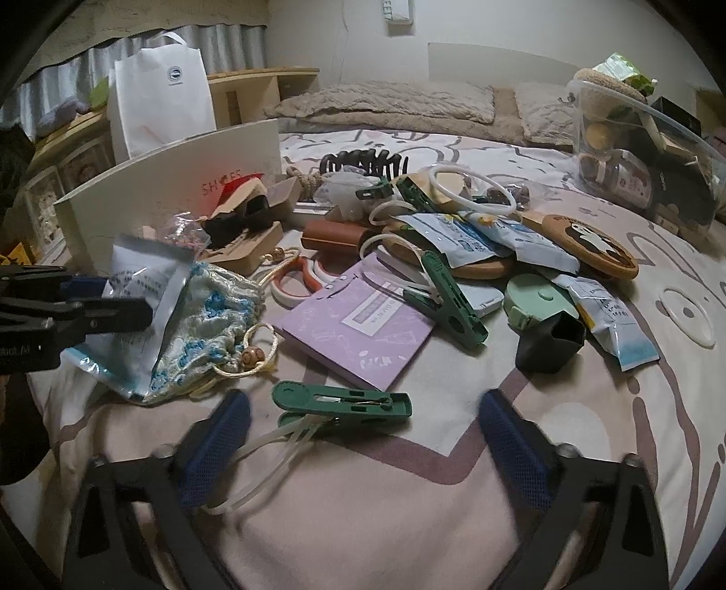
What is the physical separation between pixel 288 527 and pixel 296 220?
0.244m

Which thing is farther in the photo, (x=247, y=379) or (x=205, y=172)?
(x=205, y=172)

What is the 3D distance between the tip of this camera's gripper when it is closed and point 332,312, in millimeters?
44

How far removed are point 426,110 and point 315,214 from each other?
2.457 feet

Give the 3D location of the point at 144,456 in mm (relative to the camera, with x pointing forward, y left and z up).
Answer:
(86, 102, -67)

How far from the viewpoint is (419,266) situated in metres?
0.159

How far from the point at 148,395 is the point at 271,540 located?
0.097m

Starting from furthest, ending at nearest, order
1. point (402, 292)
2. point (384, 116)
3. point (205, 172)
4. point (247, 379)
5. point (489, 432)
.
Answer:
point (384, 116) > point (205, 172) > point (402, 292) > point (247, 379) > point (489, 432)

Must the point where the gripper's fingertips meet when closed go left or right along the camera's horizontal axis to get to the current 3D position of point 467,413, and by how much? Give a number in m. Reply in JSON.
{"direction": "right", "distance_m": 0.040}

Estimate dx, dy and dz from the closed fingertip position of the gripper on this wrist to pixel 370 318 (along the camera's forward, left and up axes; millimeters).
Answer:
(13, -1, 33)

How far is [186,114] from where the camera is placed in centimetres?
43.1

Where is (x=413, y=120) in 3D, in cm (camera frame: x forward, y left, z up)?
(70.8, -14.8, 58.9)

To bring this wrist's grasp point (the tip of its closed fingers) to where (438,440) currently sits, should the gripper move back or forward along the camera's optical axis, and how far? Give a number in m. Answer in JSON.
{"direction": "back", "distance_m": 0.034}

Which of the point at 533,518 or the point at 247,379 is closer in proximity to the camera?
the point at 533,518

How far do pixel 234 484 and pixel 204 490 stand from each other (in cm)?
2.6

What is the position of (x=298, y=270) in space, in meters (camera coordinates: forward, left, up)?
(0.198, 0.048, 0.030)

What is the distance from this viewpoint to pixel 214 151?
0.250 m

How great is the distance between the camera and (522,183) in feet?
1.145

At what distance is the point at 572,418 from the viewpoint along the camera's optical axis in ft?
0.298

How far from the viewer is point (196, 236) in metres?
0.210

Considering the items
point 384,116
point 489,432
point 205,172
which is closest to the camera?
point 489,432

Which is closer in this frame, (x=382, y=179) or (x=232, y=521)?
(x=232, y=521)

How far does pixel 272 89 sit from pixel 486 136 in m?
0.887

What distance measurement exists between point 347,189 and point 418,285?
128 millimetres

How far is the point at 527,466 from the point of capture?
0.064 m

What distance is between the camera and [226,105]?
35.65 inches

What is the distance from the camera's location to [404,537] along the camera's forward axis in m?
0.067
